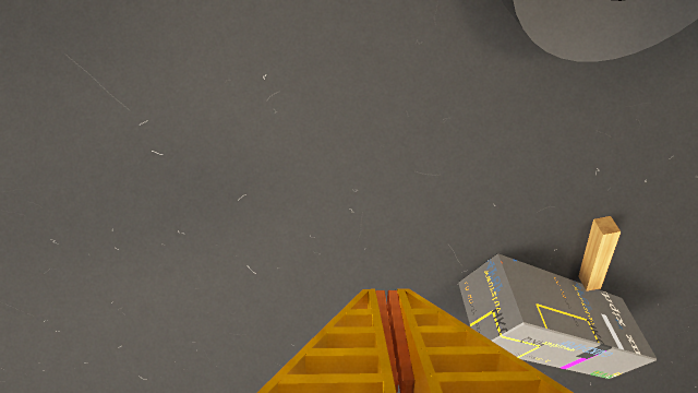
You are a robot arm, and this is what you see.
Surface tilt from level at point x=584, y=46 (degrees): 0
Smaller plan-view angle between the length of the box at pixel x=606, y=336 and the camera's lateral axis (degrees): 30
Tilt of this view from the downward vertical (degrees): 46
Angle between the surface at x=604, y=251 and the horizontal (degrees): 1
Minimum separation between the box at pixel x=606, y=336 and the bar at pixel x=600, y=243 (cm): 0.4
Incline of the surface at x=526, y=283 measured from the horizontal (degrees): 90
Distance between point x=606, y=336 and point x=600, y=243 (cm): 6.5
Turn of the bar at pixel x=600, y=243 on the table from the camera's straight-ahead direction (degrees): 12
